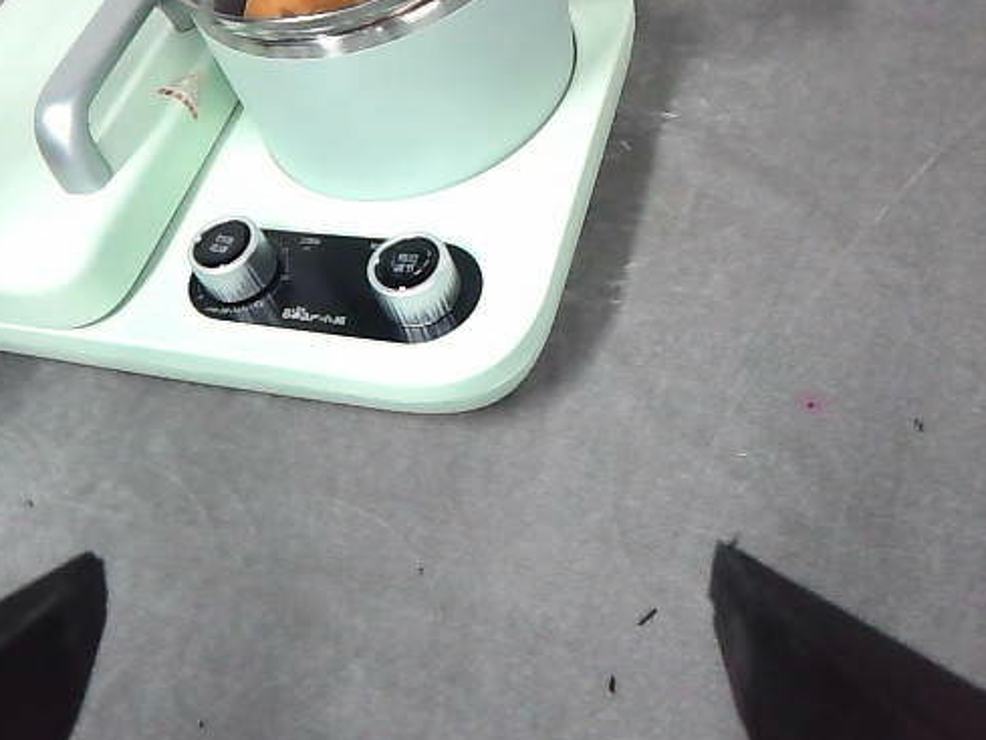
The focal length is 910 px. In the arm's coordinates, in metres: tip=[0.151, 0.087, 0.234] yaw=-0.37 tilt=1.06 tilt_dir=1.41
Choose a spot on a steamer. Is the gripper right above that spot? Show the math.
Steamer: at (392, 71)
Spot straight below the gripper: below the picture
Offset right in the picture: about -0.037 m
Offset up in the picture: about 0.243 m
Picture right, in the arm's axes = (cos(yaw), sin(yaw)) = (cos(-0.37), sin(-0.37)) = (0.932, -0.362)
Picture up, in the arm's axes = (-sin(yaw), cos(yaw)) = (0.362, 0.932)
Move = offset right * picture right + offset up * picture up = -0.037 * (0.932, -0.362) + 0.243 * (0.362, 0.932) = (0.053, 0.240) m
New position = tip + move = (0.151, 0.087) + (0.053, 0.240) = (0.204, 0.327) m
Distance to move = sqrt(0.053^2 + 0.240^2) = 0.246 m
Lined up (within 0.02 m)? 0.246 >= 0.02, so no
